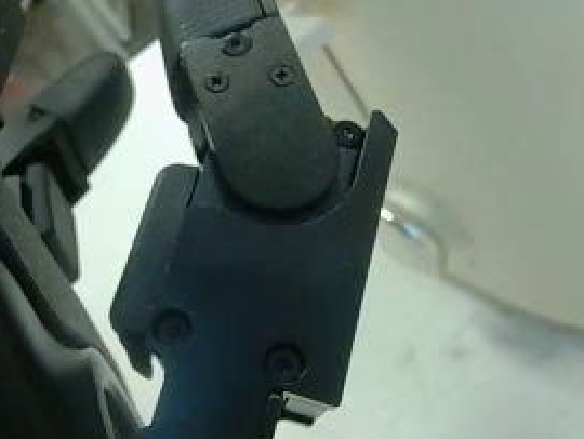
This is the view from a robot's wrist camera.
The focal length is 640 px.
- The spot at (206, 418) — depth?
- The depth is 7.1 centimetres.
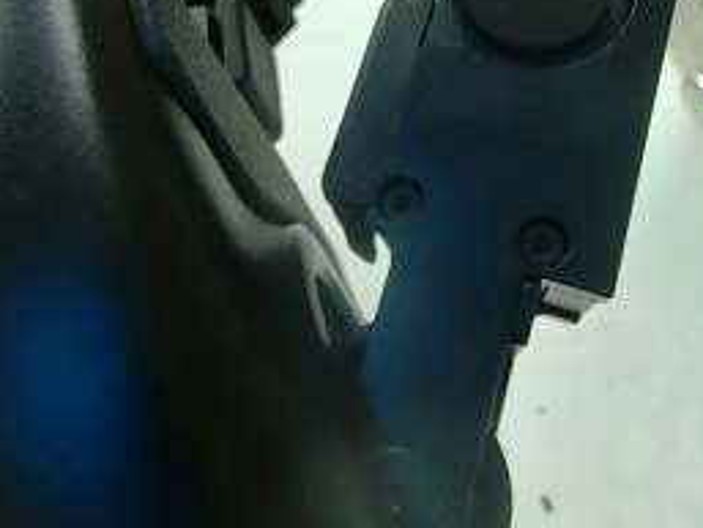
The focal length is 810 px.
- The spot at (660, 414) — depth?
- The depth is 23.4 centimetres.
